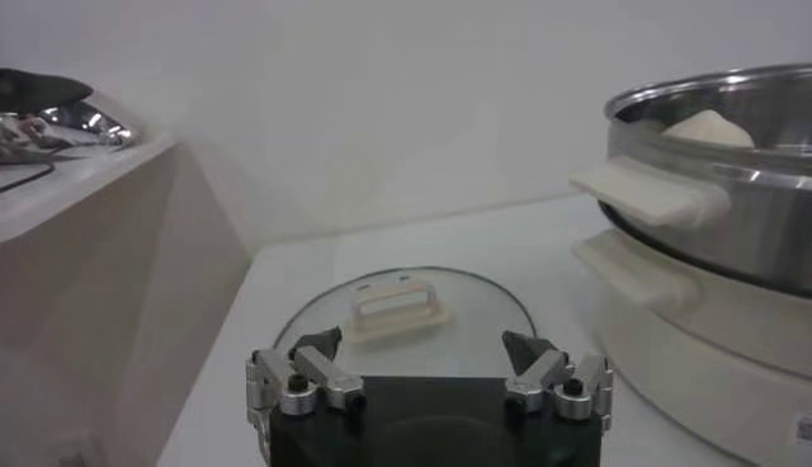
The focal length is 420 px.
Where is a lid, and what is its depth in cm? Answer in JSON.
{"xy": [421, 319], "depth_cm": 41.8}
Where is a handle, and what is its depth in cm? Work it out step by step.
Position in the image: (666, 198)
Edges: (581, 173), (720, 216)
Apparent span = sqrt((720 - 581)^2 + (216 - 173)^2) = 145 px
Physical span ≈ 8.3 cm
Depth = focal length * physical span / apparent span = 420 * 8.3 / 145 = 24.0 cm
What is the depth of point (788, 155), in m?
0.195
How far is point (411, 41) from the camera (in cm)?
59.0
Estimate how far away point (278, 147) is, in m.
0.639
